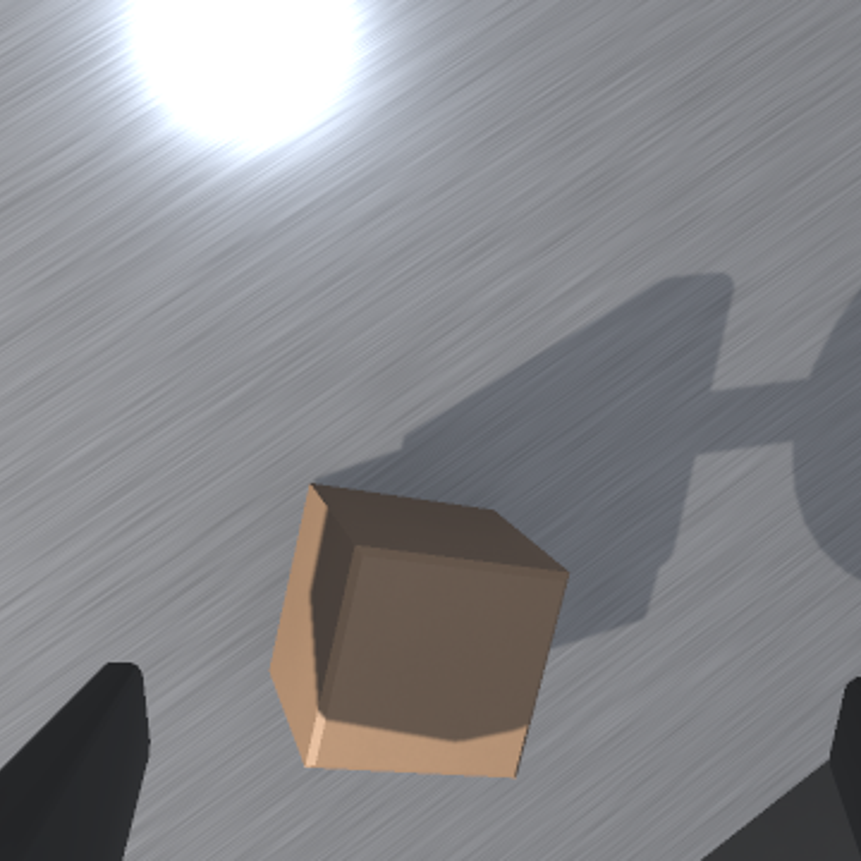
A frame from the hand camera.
The lateral and vertical move bringing the gripper in line with the spot at [639, 814] is 0.037 meters to the right and 0.079 meters down.
To aim the arm at the spot at [745, 725], jog it 0.061 meters to the right and 0.064 meters down.
For the fingertips to be even with the cube, the arm must advance 0.023 meters.
Lining my fingers up with the cube takes a sideways move of 0.011 meters to the left.
The forward offset of the spot at [745, 725] from the gripper's fingertips along the approach axis is 0.073 meters.
The forward distance from the fingertips along the approach axis to the spot at [639, 814] is 0.062 meters.
